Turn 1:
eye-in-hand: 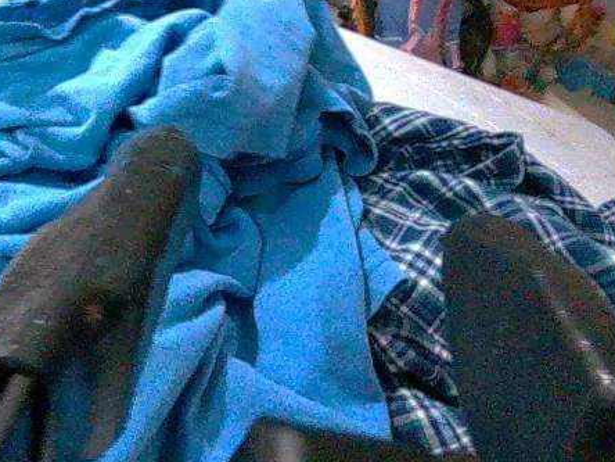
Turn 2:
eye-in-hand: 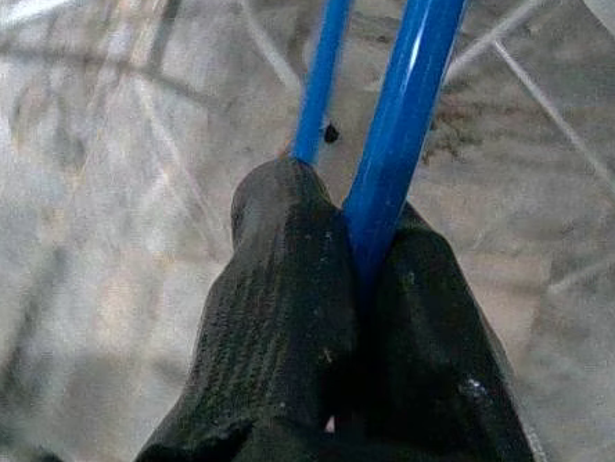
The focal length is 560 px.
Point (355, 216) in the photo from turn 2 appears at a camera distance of 2.8 inches.
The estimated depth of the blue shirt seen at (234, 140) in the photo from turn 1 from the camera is 7.7 inches.
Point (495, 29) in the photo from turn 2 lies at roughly 35.7 inches from the camera.
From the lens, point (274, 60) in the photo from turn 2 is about 33.6 inches away.
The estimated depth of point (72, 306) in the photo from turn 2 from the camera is 28.8 inches.
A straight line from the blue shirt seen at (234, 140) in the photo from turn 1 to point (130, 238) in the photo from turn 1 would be 5.3 inches long.
